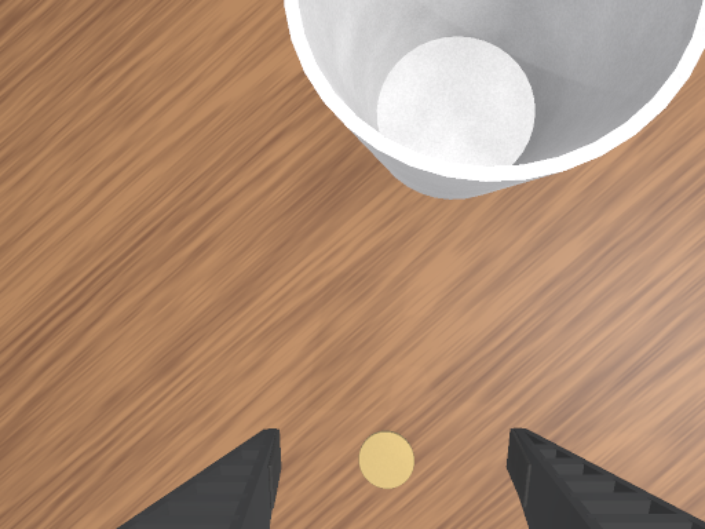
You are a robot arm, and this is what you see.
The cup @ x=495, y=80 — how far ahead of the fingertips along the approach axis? Close to 57 mm.
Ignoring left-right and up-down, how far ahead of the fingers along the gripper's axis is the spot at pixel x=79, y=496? About 20 mm.
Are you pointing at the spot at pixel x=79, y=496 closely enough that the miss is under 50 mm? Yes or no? no
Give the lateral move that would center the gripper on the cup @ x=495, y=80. Just about 37 mm right.
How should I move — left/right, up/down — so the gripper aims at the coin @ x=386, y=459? That's 1 mm left and 15 mm down.
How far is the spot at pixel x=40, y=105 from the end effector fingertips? It measures 185 mm.
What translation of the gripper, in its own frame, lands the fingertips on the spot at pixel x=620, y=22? 54 mm right, 122 mm up and 5 mm forward to get there.
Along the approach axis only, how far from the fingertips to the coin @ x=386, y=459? Estimated 14 mm.
